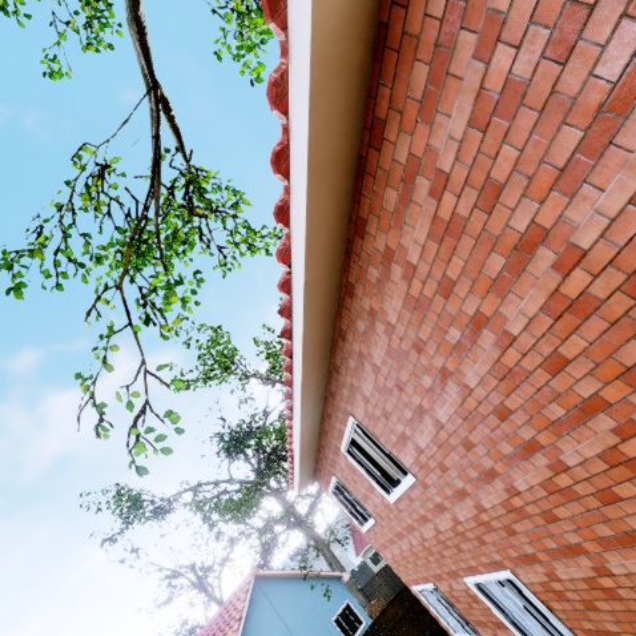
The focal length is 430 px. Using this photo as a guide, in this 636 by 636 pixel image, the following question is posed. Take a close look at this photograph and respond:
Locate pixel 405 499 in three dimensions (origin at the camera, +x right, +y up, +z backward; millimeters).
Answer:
(1507, -3224, -7836)

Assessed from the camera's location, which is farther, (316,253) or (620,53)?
(316,253)

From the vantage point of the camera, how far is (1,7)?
6.88 metres

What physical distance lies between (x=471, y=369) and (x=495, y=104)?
2.43 meters

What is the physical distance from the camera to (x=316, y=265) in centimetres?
435

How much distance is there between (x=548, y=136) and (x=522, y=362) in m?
1.87

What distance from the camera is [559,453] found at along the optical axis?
404 cm

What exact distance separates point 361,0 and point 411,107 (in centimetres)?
74

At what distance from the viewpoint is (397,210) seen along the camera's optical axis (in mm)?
3720

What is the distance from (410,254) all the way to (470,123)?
1.32 metres

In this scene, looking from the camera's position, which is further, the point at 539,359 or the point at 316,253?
the point at 316,253

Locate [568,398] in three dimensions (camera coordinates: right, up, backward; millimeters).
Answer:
(1944, -627, -3576)

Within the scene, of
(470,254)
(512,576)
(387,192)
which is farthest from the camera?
(512,576)

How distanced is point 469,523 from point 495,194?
5153 mm

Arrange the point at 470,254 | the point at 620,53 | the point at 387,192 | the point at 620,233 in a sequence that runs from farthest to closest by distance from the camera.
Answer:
1. the point at 387,192
2. the point at 470,254
3. the point at 620,233
4. the point at 620,53

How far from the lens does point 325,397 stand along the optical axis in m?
7.88

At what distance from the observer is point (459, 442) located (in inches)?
206

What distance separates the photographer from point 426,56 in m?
2.73

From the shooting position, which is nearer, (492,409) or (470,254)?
(470,254)

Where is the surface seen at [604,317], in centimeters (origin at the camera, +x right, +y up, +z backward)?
(182, 1, -294)

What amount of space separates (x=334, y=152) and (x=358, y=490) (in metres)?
8.33

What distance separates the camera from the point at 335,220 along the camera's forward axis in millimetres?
4058

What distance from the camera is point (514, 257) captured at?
3.16 meters
